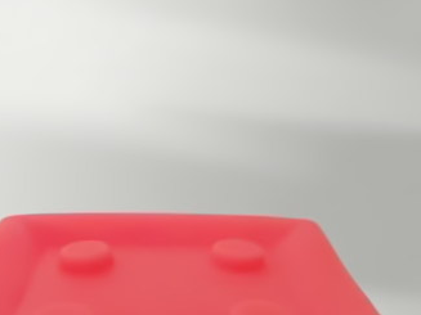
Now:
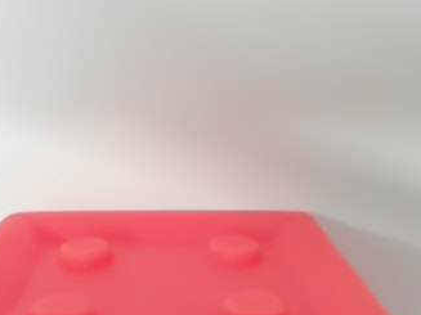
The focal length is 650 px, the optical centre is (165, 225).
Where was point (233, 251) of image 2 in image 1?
moved
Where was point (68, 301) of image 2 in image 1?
moved
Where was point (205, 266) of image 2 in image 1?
moved
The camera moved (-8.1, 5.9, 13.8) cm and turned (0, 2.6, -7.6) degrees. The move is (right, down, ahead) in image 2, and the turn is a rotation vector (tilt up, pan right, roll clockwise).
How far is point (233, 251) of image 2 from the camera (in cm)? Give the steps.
Same point in image 1: it moved, so can't triangulate
Depth by eye ≈ 9.5 cm
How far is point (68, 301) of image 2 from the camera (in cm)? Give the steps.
Same point in image 1: it moved, so can't triangulate
Depth by eye ≈ 7.9 cm
